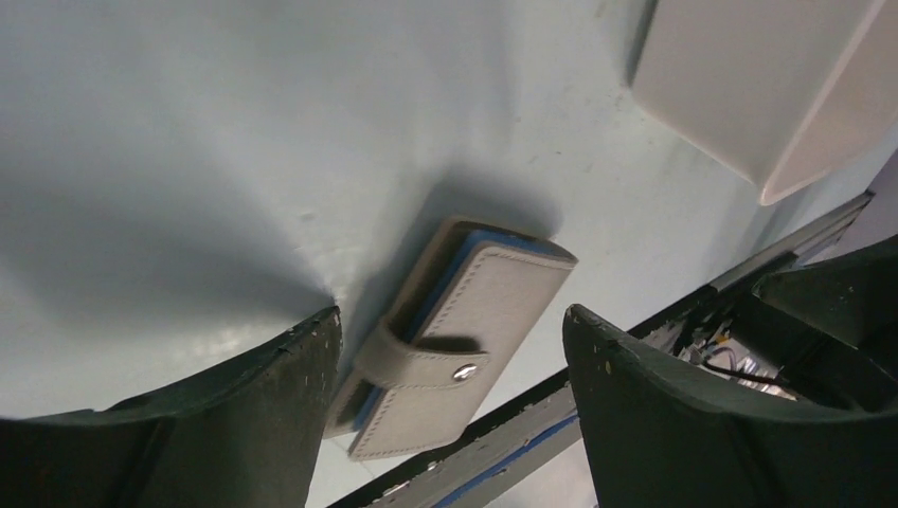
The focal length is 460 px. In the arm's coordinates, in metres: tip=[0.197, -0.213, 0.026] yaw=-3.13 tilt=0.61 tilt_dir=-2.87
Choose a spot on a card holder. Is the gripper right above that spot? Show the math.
Card holder: at (431, 359)
Where the gripper would land: (441, 306)
Gap right in the image ≈ -0.007 m
Gap up in the image ≈ -0.020 m
Image right, in the arm's axes = (cos(yaw), sin(yaw)) = (cos(-3.13), sin(-3.13)) = (-1.000, -0.012)
Image up, in the arm's axes = (-sin(yaw), cos(yaw)) = (0.012, -1.000)
Move = gap right × image right + gap up × image up = -0.007 × (-1.000, -0.012) + (-0.020) × (0.012, -1.000) = (0.007, 0.020) m
Target = tip + move = (0.197, -0.213) + (0.007, 0.020) = (0.204, -0.193) m
Distance to move = √(0.007² + 0.020²) = 0.021 m
Lined up (within 0.02 m)? 0.021 ≥ 0.02, so no
